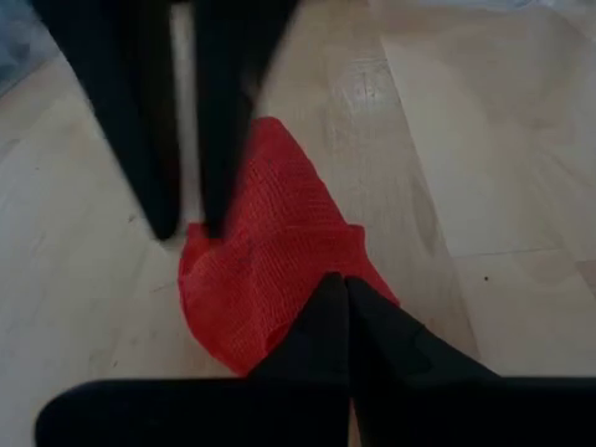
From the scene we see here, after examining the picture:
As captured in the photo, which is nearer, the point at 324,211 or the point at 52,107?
the point at 324,211

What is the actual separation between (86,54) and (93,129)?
0.198 m

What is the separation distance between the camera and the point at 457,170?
0.175 m

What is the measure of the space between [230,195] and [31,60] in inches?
14.79

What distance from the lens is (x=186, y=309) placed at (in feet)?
0.442

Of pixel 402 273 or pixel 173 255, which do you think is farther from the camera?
pixel 173 255

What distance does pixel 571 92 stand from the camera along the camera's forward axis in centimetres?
19.9

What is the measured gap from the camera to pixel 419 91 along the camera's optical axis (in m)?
0.223

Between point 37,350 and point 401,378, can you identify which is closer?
point 401,378

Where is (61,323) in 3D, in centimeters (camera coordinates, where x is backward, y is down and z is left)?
(-15.5, 3.8, 9.1)

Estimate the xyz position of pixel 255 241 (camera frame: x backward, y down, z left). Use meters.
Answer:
(-0.127, 0.006, 0.013)

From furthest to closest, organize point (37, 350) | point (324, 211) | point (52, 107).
point (52, 107) > point (37, 350) > point (324, 211)

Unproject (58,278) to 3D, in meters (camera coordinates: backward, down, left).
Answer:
(-0.172, 0.023, 0.101)

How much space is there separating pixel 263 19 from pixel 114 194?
15.7 cm

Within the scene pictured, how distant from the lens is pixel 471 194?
0.538 feet

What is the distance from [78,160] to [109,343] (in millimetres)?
132

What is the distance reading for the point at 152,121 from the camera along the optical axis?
0.085 m

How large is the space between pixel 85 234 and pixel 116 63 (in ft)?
0.432

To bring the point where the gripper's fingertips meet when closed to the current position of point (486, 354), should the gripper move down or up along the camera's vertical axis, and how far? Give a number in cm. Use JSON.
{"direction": "down", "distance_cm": 2.0}

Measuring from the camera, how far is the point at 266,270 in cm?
12.1

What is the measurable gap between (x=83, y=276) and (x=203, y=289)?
7.0 centimetres

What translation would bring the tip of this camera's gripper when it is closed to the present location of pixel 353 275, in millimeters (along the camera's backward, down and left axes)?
(-7, -5, -2)

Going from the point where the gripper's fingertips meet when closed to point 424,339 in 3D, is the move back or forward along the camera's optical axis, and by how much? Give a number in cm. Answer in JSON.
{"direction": "back", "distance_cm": 4.0}

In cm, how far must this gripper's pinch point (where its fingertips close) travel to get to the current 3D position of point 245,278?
3.4

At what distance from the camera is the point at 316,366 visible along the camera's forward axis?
60mm

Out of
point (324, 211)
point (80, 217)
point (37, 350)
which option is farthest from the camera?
point (80, 217)

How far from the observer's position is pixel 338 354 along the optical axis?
0.065 meters
